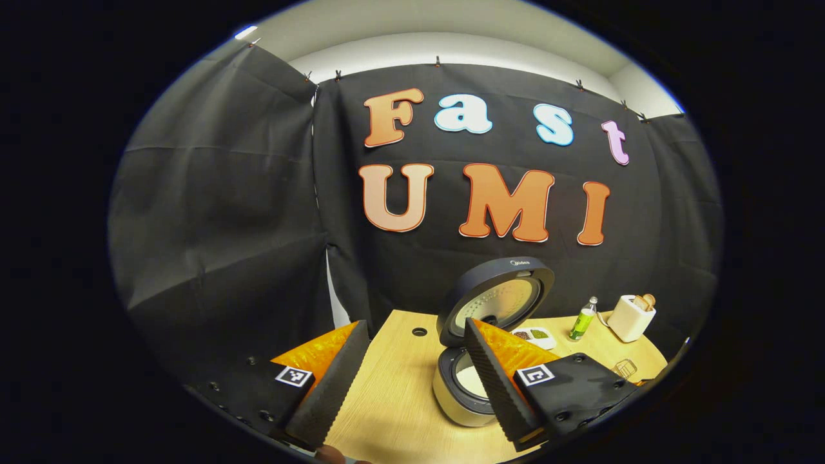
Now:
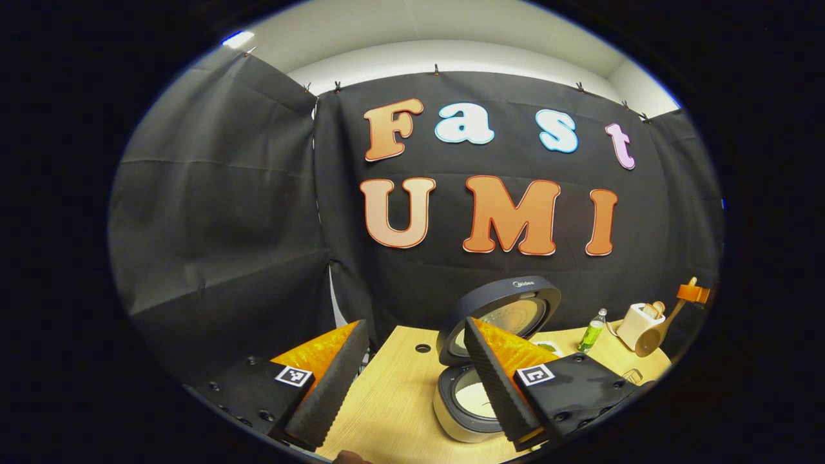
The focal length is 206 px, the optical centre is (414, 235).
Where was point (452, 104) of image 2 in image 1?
[451, 95]
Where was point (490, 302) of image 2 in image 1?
[488, 279]
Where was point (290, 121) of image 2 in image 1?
[290, 108]
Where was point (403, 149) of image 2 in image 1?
[402, 136]
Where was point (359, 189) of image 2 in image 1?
[358, 174]
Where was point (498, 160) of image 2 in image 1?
[495, 150]
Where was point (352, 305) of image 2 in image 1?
[348, 289]
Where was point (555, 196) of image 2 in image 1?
[549, 186]
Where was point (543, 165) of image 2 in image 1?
[539, 156]
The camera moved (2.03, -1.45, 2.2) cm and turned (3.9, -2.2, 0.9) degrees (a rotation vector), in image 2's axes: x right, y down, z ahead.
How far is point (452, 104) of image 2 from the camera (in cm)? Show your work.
In image 1: (451, 95)
Lens distortion: too large to triangulate
Estimated depth ≈ 70.1 cm
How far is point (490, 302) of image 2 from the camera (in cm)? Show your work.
In image 1: (488, 279)
Lens distortion: too large to triangulate
Estimated depth ≈ 25.1 cm
